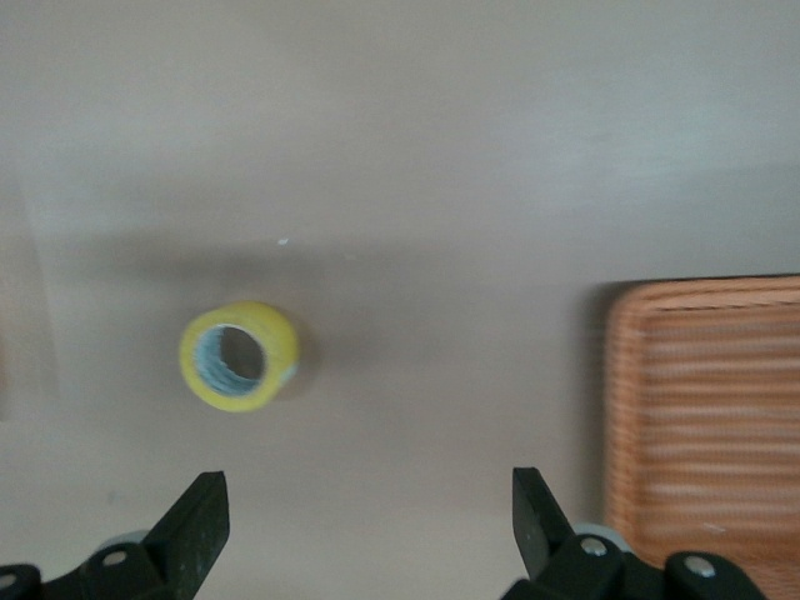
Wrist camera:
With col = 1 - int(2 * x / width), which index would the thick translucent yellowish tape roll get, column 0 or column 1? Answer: column 1
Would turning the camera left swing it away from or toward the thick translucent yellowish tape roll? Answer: toward
